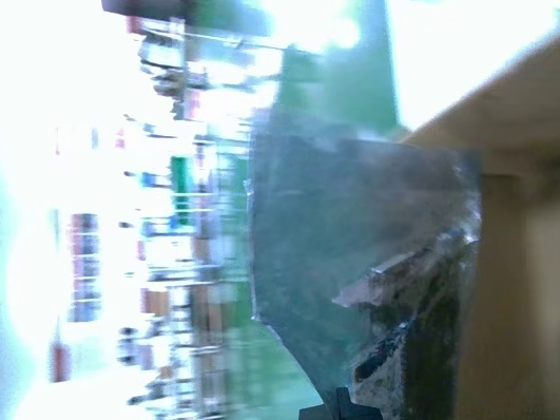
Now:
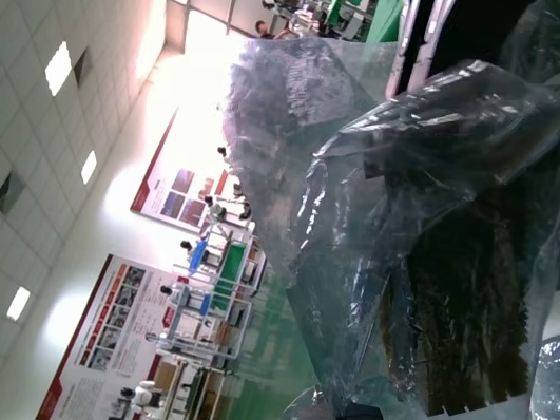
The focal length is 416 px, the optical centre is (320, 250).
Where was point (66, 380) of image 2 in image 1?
[67, 339]
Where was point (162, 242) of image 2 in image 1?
[103, 178]
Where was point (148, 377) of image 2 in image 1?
[142, 310]
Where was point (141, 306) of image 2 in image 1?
[109, 248]
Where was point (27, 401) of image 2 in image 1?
[35, 370]
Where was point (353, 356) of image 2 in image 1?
moved
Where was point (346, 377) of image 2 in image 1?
moved
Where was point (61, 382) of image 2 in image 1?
[63, 343]
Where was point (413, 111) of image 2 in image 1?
moved
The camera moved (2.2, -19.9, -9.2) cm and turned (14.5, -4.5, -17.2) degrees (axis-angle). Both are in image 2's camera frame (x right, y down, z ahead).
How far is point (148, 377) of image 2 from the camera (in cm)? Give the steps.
In image 1: (142, 310)
Lens distortion: small
With the camera's turn undone = (142, 310) rotated by (-14.5, 4.5, 17.2) degrees = (145, 365)
Shift in y = 365 - 377 = -12 px
Pixels from centre = 365 - 250 = 115 px
Depth = (focal length * move down - pixels from centre * move ahead) / shift = (416 * (-19.9) - 115 * (-9.2)) / (-12) = (-8278.4 - (-1058)) / (-12) = -7220.4 / (-12) = 601.7 cm
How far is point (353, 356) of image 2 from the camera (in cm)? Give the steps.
In image 1: it moved, so can't triangulate
Depth by eye: about 14.8 cm
